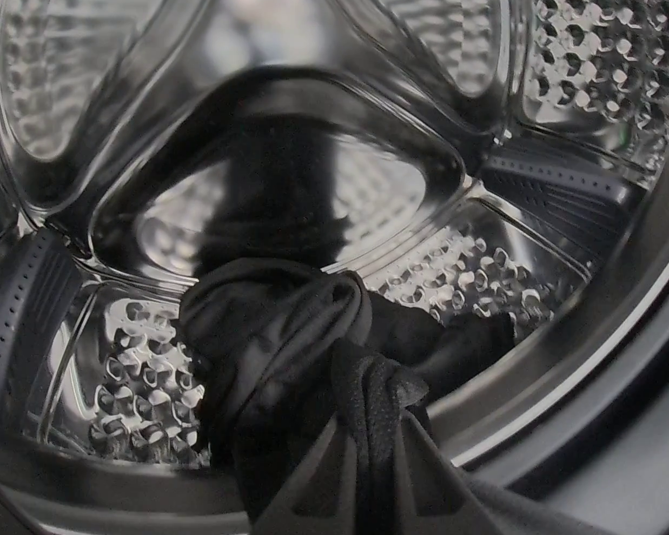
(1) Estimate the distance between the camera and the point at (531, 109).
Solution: That's 22.3 cm.
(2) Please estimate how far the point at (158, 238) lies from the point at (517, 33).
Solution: Straight line: 40.0 cm.
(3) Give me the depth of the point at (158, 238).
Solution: The camera is 23.7 cm from the point at (158, 238).
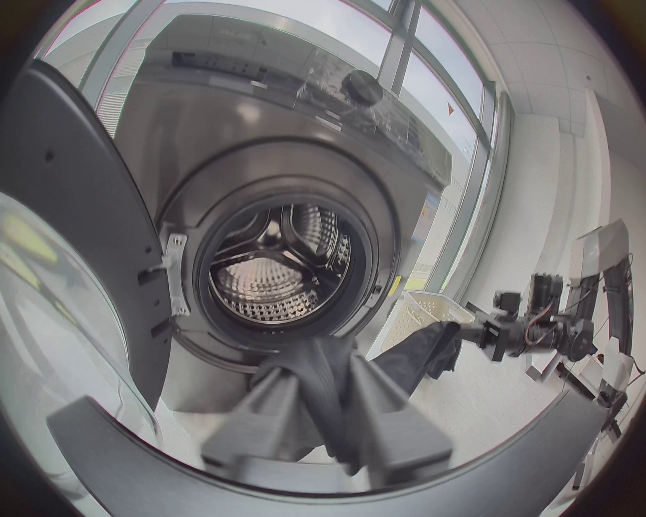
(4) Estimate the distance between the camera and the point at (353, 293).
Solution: That's 37.9 cm.
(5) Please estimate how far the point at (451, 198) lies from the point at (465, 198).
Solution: Straight line: 23.3 cm.
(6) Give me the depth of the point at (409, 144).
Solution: The camera is 25.1 cm from the point at (409, 144).
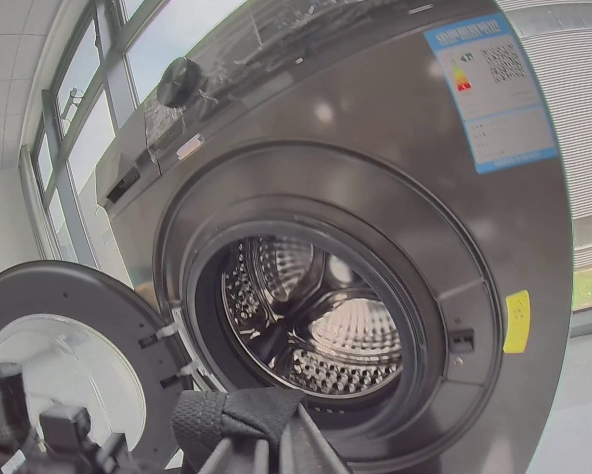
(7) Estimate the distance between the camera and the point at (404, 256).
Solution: That's 20.3 cm.
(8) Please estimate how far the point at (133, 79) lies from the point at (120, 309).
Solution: Straight line: 163.5 cm.
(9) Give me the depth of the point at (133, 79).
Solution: The camera is 124.6 cm from the point at (133, 79).
